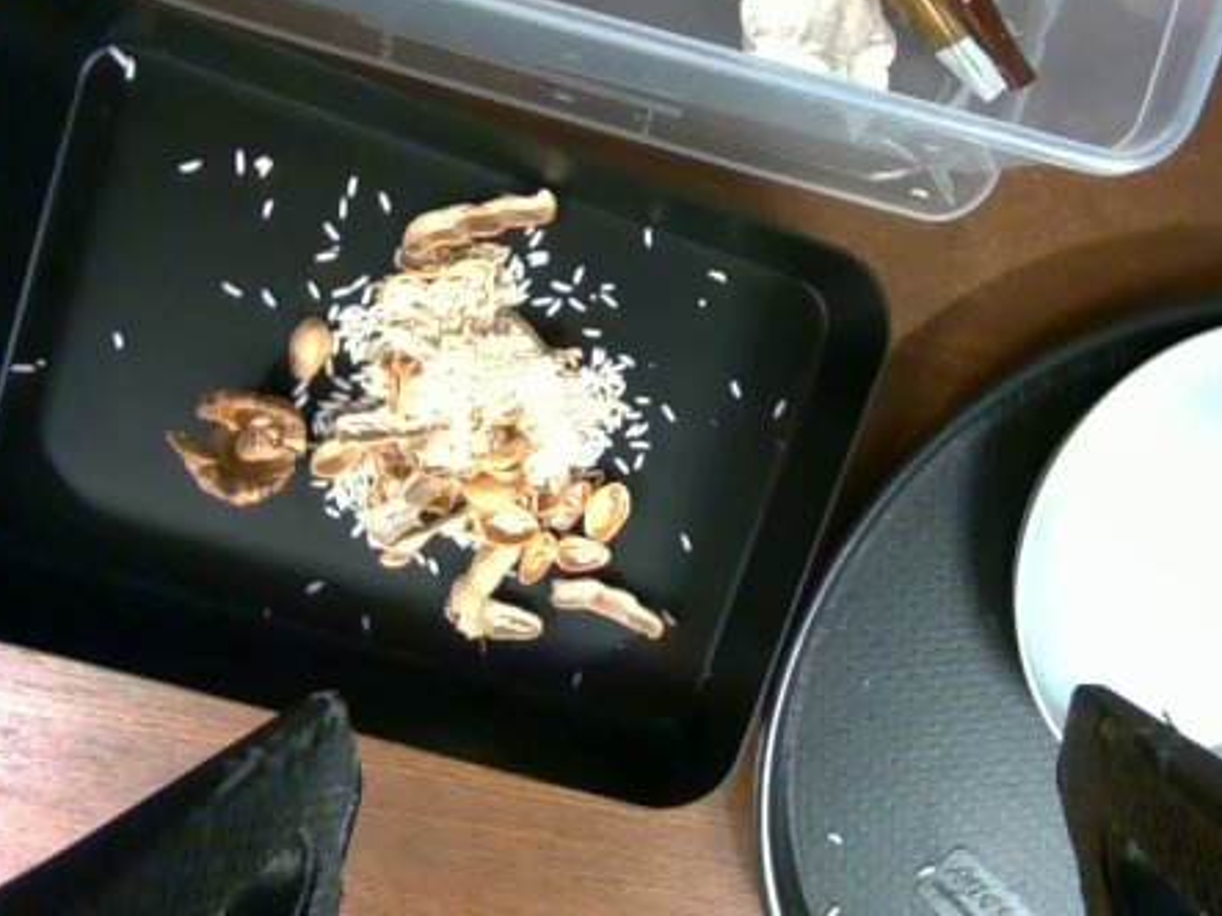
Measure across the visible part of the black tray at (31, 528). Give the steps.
Actual size ≈ 19.4 cm
Edge pixels: (250, 700), (447, 108)
Size in pixels = √((447 − 250)² + (700 − 108)²) = 624 px
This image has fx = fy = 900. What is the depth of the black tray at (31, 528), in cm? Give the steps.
Depth = focal length × actual size / size in pixels = 900 × 19.4 / 624 = 28.0 cm
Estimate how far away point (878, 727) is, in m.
0.335
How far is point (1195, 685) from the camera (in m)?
0.346
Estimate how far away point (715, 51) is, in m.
0.199
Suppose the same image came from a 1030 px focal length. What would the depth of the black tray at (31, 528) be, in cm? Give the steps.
Depth = focal length × actual size / size in pixels = 1030 × 19.4 / 624 = 32.0 cm
